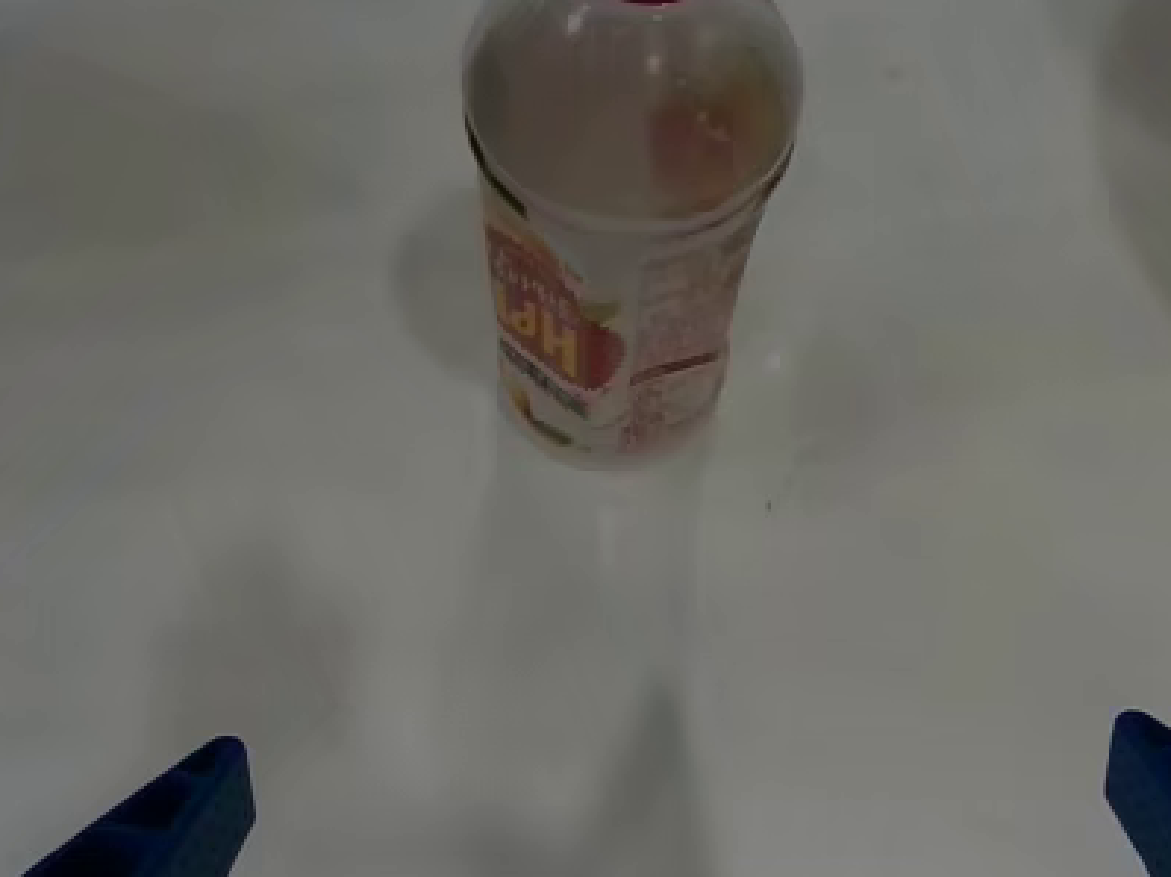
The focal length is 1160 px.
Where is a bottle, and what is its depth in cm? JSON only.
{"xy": [628, 172], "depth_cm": 21.1}
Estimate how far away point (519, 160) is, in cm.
21.3
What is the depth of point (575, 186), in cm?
21.3
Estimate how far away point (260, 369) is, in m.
0.350
